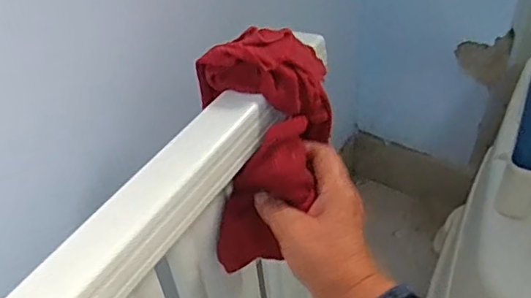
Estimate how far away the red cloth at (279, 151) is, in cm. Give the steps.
Edges: (253, 26), (280, 260)
True size ≈ 19.5 cm
Size in the image = √((280 - 253)² + (260 - 26)²) = 236 px
Focal length ≈ 550 px
Depth = focal length · true size / size in the image = 550 · 19.5 / 236 = 45.4 cm
